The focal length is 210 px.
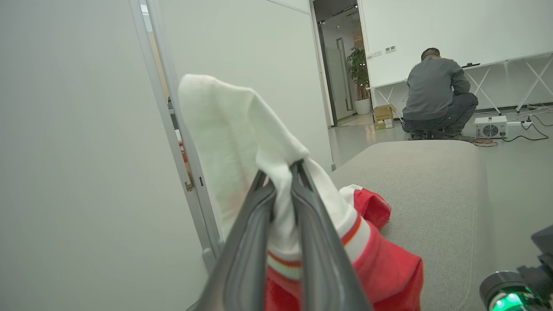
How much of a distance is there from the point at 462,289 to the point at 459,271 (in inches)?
1.31

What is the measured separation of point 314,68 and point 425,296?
1.223 m

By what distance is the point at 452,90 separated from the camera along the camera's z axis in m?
1.699

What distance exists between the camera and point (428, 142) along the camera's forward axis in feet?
3.413

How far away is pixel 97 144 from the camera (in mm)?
562

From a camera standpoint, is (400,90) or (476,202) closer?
(476,202)

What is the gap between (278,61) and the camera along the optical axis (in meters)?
1.082

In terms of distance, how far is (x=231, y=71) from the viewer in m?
0.879

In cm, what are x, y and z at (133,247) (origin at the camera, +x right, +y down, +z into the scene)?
(-42.7, 29.6, 61.7)

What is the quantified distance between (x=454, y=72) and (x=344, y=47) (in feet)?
9.879

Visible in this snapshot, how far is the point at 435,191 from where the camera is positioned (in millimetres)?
601

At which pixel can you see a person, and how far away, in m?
(434, 92), 1.706 m

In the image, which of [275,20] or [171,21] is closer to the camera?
[171,21]

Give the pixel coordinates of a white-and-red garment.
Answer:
(224, 125)

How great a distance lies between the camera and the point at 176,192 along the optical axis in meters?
0.717

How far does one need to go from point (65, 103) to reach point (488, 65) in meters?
3.526

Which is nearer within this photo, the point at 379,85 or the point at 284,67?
the point at 284,67

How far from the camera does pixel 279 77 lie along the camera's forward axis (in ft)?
3.562

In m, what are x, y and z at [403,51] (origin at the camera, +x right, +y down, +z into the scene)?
(1.725, -1.323, 2.824)
